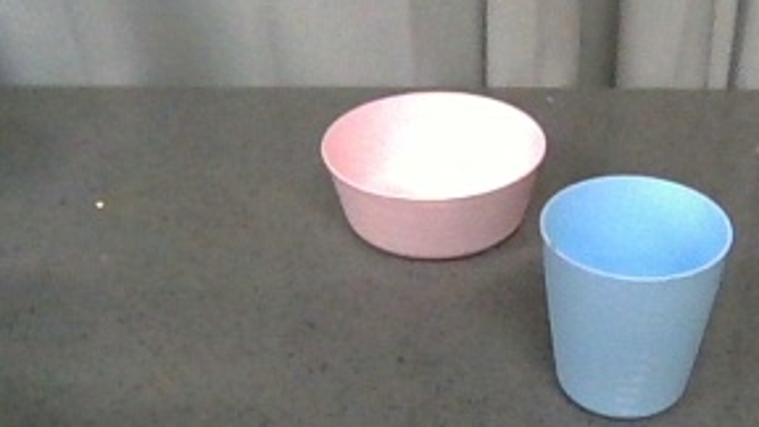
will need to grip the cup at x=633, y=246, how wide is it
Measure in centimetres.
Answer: 6.5 cm.
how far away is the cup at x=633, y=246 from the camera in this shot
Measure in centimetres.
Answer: 46.2 cm.
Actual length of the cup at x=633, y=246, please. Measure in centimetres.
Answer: 10.4 cm.
